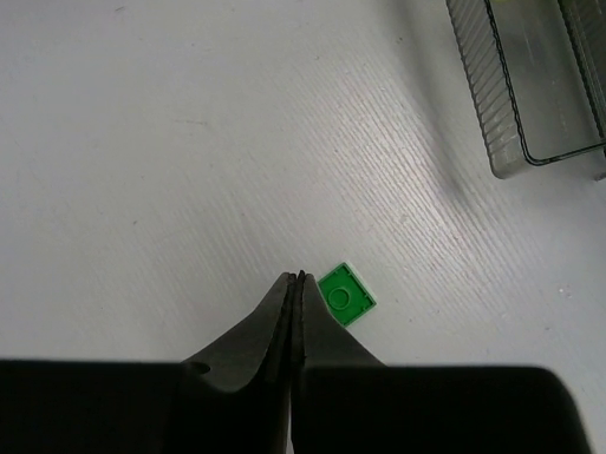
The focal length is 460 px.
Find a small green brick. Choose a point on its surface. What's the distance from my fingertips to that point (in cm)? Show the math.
Where the fingertips would meet: at (297, 285), depth ≈ 14.9 cm
Small green brick: at (346, 297), depth ≈ 28.0 cm
Ahead = object depth − fingertip depth = 28.0 − 14.9 = 13.1 cm
Right of the fingertips ≈ 2.4 cm
Down from the fingertips ≈ 2.2 cm
Straight-line distance = √(ahead² + right² + down²) = √(13.1² + 2.4² + 2.2²) = 13.5 cm
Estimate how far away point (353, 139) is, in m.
0.290
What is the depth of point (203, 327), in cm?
29.2
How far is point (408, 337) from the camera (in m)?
0.281
